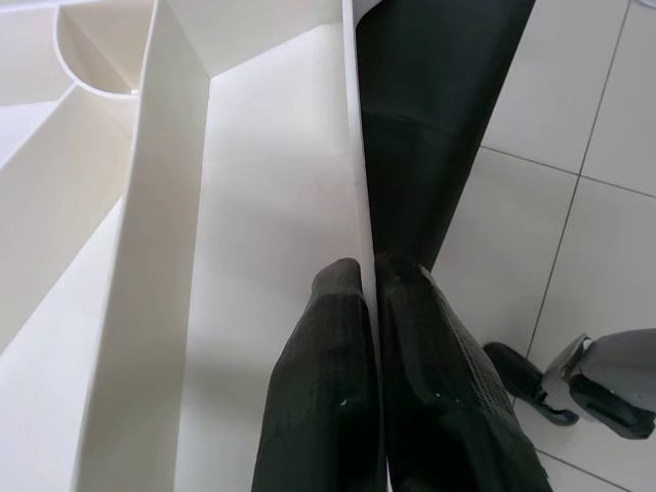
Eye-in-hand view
- the spot at (x=258, y=126) depth estimate: 18.3 cm
- real distance the spot at (x=258, y=126) to the spot at (x=67, y=69): 8.2 cm
- the spot at (x=67, y=69) camera distance: 17.4 cm
- the spot at (x=419, y=138) camera distance: 16.9 cm
- camera depth of the spot at (x=288, y=218): 16.0 cm
- the spot at (x=197, y=314) observed depth: 15.1 cm
- the spot at (x=222, y=424) depth: 13.3 cm
- camera-to-spot at (x=258, y=40) distance: 19.5 cm
